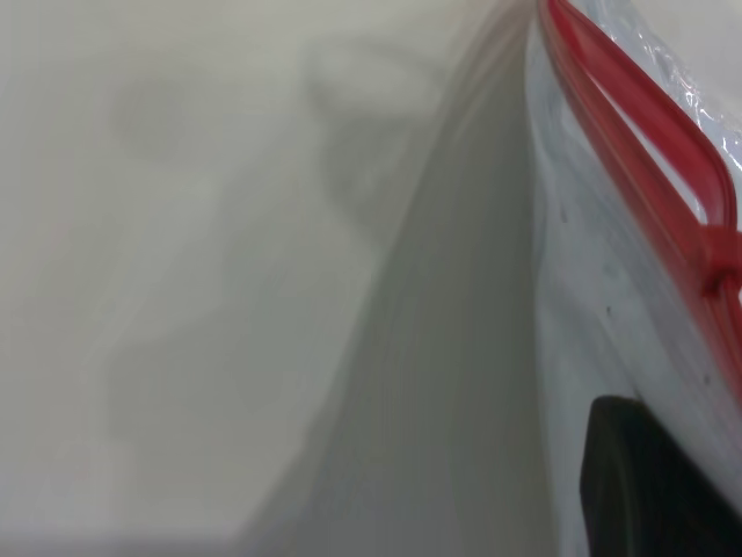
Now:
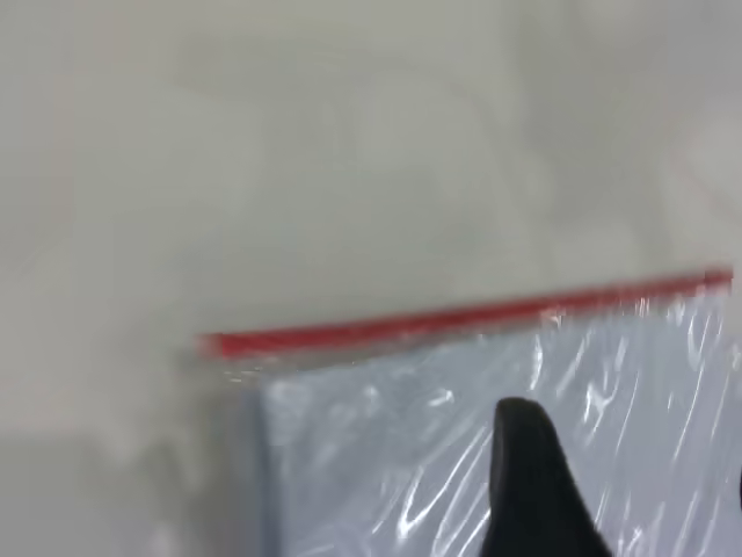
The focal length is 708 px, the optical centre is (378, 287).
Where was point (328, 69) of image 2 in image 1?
out of view
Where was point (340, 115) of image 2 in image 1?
out of view
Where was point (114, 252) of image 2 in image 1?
[2, 241]
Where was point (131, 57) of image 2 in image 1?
out of view
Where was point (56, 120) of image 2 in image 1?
out of view
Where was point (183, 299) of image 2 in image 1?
[125, 283]
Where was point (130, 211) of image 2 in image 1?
[10, 179]
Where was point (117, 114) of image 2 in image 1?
out of view
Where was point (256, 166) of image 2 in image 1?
[175, 81]
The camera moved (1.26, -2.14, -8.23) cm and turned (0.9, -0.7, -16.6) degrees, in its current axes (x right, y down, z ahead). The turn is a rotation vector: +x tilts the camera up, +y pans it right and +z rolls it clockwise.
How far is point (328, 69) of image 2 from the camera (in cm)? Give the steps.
Same point in image 1: out of view, so can't triangulate
Depth: about 32.0 cm
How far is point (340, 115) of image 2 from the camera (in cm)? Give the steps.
Same point in image 1: out of view, so can't triangulate
Depth: about 31.8 cm
